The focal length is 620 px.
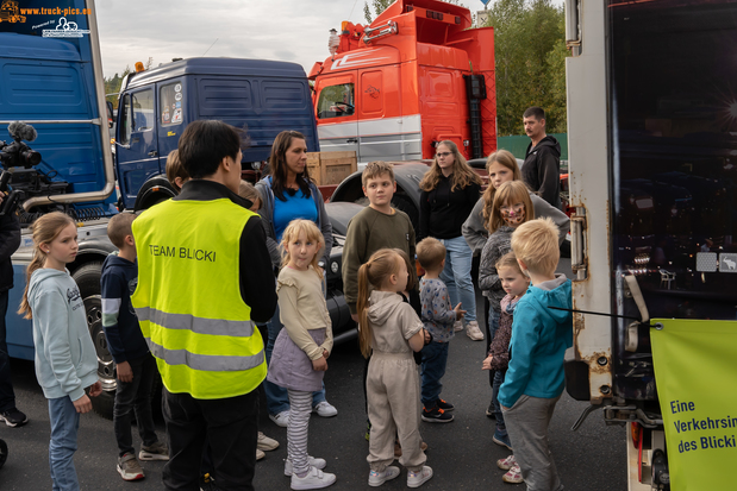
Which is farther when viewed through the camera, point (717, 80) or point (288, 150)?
point (288, 150)

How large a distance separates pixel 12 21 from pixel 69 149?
1735 mm

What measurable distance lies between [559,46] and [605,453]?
2098 centimetres

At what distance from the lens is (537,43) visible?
24994mm

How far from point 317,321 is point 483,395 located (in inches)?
60.7

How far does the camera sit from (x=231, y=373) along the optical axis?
7.26 ft

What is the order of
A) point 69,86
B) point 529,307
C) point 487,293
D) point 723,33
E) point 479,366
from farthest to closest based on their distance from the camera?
1. point 69,86
2. point 479,366
3. point 487,293
4. point 529,307
5. point 723,33

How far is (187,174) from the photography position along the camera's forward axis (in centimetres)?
235

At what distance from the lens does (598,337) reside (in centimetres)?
212

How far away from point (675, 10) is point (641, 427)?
1.43 metres

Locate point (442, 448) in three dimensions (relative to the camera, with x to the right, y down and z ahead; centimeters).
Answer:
(42, 115, 353)

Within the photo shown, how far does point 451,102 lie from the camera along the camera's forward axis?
10404 mm

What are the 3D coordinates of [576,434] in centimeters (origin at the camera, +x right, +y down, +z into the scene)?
(121, 110, 363)

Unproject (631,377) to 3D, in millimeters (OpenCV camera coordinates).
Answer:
(883, 443, 2095)

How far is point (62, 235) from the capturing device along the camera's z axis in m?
3.03

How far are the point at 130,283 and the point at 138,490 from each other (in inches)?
42.5

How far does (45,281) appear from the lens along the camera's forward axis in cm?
295

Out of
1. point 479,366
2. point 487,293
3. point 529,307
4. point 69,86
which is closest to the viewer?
point 529,307

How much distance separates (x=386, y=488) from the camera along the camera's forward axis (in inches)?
124

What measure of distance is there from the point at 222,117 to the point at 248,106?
0.43 meters

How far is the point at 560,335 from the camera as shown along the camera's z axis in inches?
103

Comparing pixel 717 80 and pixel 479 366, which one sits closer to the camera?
pixel 717 80

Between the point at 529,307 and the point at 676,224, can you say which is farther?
the point at 529,307
